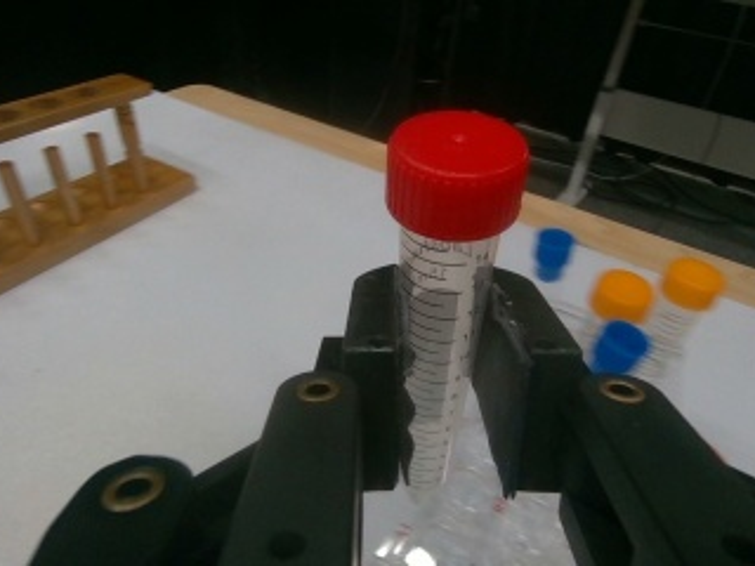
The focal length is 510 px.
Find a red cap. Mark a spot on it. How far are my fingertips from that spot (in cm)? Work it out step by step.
Where the fingertips would meet: pixel (428, 312), depth: about 11.2 cm
Red cap: pixel (456, 170), depth: about 6.0 cm
Ahead = object depth - fingertip depth = 6.0 - 11.2 = -5.2 cm
Right of the fingertips: about -0.1 cm
Down from the fingertips: about -1.9 cm
Total distance = sqrt(ahead^2 + right^2 + down^2) = sqrt((-5.2)^2 + (-0.1)^2 + (-1.9)^2) = 5.5 cm
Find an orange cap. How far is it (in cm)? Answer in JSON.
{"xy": [692, 281], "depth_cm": 19.0}
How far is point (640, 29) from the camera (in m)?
1.67
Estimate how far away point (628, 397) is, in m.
0.07
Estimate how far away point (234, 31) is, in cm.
152.4
